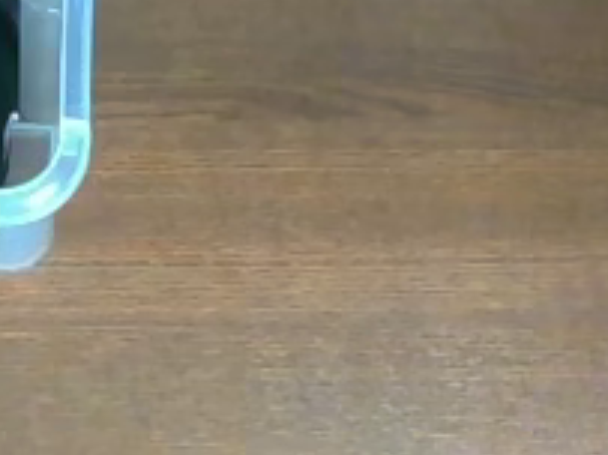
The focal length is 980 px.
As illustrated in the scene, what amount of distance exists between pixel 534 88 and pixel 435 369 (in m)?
0.15

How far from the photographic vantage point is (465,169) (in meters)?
0.49

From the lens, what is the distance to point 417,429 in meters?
0.44

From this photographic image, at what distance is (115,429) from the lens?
0.41 meters

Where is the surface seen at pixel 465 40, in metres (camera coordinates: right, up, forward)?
(0.079, 0.095, 0.509)

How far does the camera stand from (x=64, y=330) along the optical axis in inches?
16.63

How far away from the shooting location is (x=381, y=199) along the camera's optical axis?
1.552ft

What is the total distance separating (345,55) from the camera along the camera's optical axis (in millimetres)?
493

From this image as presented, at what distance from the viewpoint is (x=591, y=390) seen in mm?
464

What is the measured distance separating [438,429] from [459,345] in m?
0.04

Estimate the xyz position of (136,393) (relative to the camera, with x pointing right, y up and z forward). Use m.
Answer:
(-0.074, -0.073, 0.421)

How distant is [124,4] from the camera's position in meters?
0.48

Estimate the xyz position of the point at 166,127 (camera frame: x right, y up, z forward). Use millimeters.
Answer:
(-67, 48, 462)

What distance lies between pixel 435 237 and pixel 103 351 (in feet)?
0.54

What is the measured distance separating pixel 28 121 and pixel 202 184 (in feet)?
0.29

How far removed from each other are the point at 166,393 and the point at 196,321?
0.115 feet

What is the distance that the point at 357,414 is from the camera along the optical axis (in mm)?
439

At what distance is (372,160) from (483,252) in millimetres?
67
